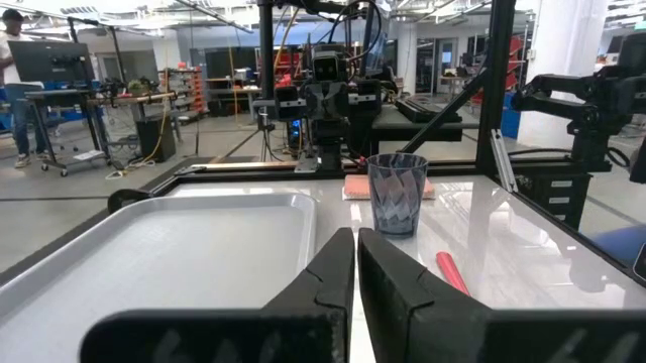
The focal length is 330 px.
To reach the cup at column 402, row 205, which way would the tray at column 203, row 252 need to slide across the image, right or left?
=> right
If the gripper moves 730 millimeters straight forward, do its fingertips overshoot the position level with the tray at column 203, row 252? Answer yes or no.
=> yes
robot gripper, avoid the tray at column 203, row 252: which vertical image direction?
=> up
